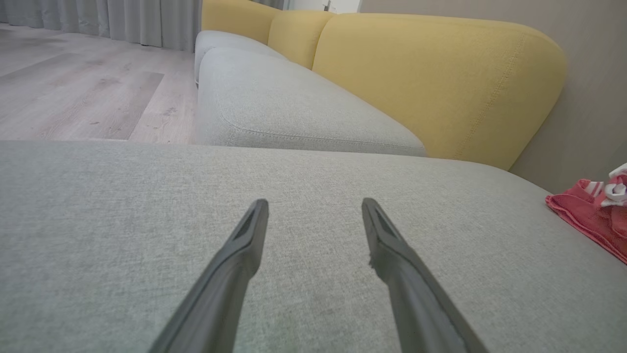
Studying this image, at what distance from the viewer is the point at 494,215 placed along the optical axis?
258 millimetres

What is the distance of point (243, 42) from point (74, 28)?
7.627 ft

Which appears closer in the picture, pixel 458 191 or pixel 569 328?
pixel 569 328

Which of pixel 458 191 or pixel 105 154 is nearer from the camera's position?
pixel 105 154

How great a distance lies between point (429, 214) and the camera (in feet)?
0.73

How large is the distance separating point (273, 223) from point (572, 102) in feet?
2.99

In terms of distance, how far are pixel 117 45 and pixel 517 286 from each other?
3384 millimetres

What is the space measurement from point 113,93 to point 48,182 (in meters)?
1.51

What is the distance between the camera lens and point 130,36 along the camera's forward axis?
101.57 inches

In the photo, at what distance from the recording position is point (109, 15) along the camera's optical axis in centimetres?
244.2

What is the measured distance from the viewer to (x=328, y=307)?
12.1 cm

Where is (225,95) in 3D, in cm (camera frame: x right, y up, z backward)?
(-20.1, 20.9, -54.2)

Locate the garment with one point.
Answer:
[595, 215]

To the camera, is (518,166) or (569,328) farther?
(518,166)

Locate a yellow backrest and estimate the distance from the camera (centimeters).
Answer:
(430, 78), 70.3 centimeters

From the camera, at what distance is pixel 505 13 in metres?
0.77

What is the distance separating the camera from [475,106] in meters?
0.60

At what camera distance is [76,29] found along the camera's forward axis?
2.40 metres

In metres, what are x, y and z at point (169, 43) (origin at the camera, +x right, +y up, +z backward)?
(-1.719, 1.709, -2.779)
